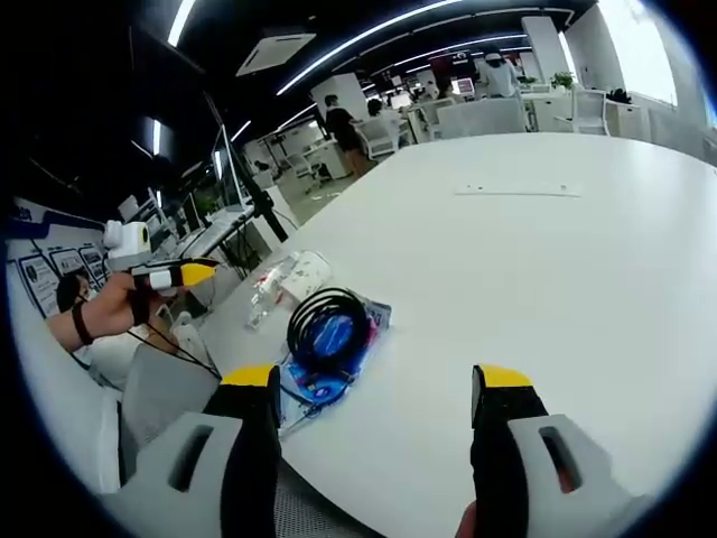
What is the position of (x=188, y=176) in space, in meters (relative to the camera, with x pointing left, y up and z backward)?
(3.796, 1.795, -3.658)

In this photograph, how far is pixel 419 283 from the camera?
0.331 meters

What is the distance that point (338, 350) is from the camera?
0.833ft

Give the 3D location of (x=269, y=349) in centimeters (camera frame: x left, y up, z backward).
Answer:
(15.9, -13.9, -33.6)

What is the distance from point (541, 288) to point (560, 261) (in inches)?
2.42

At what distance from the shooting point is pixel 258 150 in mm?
4614

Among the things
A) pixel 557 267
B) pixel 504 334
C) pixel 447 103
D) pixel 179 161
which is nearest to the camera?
pixel 504 334

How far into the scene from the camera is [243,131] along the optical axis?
14.083 ft

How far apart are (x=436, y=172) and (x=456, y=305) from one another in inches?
20.30

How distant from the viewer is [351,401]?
0.731ft

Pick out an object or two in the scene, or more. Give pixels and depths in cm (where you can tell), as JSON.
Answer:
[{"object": "black cable coil", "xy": [328, 325]}, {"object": "blue packet", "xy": [325, 348], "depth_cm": 26.8}]

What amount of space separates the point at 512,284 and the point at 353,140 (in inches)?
154.39

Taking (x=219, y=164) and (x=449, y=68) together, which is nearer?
(x=219, y=164)

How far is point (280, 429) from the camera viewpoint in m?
0.205

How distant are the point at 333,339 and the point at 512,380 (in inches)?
9.03

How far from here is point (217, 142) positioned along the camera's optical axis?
0.532 metres

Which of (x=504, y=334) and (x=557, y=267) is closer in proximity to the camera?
(x=504, y=334)

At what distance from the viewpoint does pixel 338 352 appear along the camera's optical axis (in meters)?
0.250
